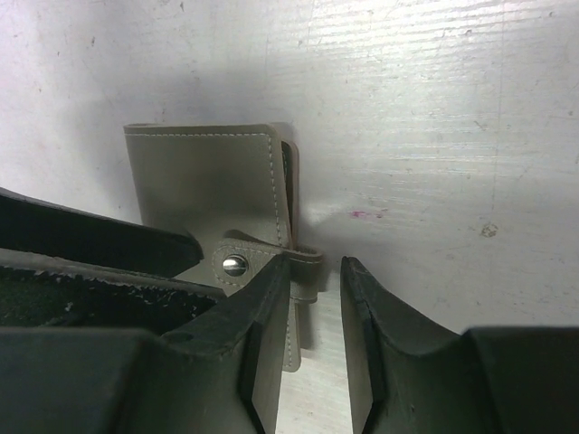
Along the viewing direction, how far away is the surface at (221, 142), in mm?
approx. 148 mm
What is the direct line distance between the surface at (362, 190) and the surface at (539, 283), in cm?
approx. 6.4 cm
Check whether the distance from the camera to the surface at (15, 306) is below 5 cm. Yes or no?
no
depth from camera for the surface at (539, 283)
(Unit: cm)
approx. 11.6 cm
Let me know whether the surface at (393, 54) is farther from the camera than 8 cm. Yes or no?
yes
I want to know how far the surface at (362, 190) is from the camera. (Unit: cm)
approx. 13.7 cm
